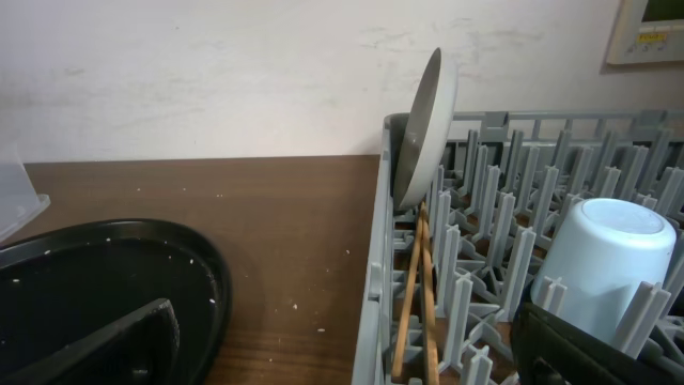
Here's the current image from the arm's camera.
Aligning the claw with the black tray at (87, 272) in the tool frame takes 28.2 cm to the left and 17.0 cm down.
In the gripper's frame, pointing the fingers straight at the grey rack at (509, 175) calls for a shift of 22.3 cm to the right and 10.0 cm down.
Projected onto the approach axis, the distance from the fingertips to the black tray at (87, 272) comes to 23.7 cm.
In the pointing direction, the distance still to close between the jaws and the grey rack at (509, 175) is 35.4 cm.
